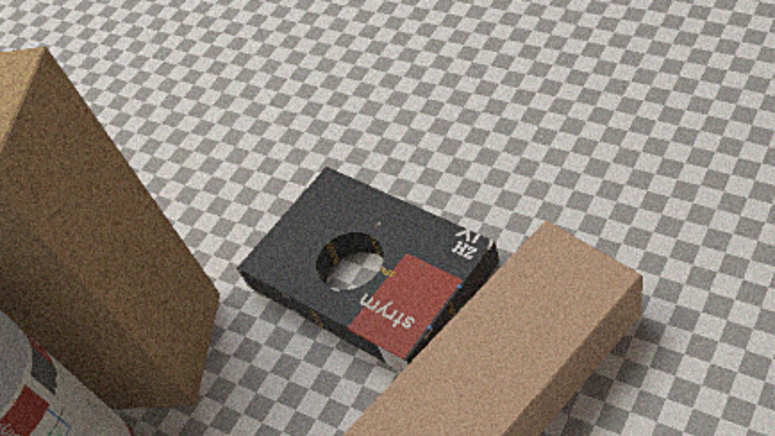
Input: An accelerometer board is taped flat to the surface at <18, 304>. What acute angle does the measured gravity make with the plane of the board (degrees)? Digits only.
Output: 0
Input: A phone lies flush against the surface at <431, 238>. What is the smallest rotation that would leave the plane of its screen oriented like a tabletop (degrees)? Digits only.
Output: 0
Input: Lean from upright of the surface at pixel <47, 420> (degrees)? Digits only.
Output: 0
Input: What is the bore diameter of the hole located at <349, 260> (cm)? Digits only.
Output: 3.8
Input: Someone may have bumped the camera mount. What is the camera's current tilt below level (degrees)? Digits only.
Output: 50
